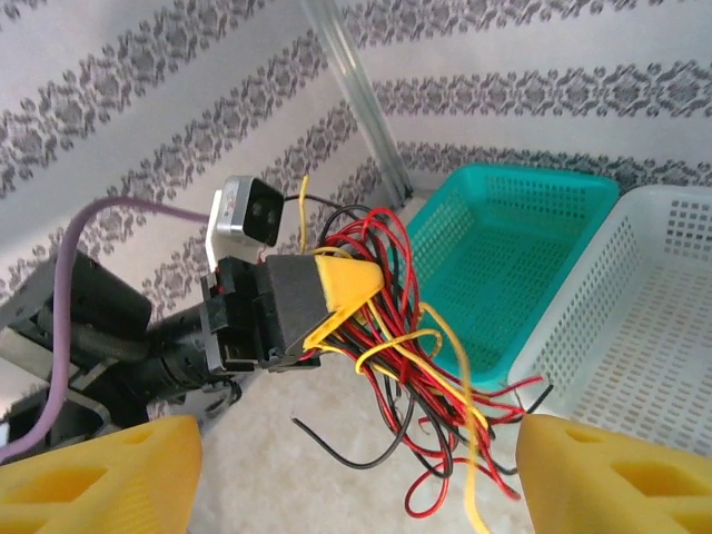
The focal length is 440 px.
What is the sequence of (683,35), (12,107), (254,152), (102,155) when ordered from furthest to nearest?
1. (254,152)
2. (102,155)
3. (12,107)
4. (683,35)

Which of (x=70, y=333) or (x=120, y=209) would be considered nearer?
(x=70, y=333)

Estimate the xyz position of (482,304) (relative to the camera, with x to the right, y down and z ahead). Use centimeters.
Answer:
(19.1, 4.9, 66.2)

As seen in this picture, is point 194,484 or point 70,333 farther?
point 70,333

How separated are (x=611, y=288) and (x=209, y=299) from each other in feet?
1.661

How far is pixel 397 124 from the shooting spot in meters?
0.854

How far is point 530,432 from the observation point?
3.47 inches

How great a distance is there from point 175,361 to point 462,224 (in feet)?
1.897

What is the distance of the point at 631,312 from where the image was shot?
554 millimetres

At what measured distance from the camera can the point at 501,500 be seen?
48.2 cm

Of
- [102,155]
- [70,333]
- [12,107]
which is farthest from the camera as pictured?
[102,155]

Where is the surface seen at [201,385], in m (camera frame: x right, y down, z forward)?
(-0.104, 0.077, 0.294)

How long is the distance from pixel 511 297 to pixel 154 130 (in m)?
0.571

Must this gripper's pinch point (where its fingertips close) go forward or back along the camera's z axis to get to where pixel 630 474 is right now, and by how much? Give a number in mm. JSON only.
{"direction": "back", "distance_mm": 22}

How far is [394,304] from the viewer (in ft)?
0.846

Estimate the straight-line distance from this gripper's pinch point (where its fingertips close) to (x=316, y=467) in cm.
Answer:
56.4

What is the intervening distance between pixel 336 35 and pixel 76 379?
0.695m

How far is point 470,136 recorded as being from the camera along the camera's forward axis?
2.502 ft

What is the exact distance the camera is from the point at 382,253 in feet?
0.878

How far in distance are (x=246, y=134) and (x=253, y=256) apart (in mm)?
479

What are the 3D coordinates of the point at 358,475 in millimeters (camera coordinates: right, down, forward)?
(3, 267, 570)

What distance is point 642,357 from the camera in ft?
1.681

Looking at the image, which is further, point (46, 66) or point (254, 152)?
point (254, 152)

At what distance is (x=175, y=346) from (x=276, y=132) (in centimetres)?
54.9

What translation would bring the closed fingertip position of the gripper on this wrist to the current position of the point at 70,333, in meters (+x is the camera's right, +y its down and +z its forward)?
(-0.161, -0.001, 0.151)

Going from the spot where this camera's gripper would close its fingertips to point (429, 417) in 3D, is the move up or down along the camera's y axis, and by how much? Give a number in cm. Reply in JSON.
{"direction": "down", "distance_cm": 4.6}

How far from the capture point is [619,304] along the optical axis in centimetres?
55.9
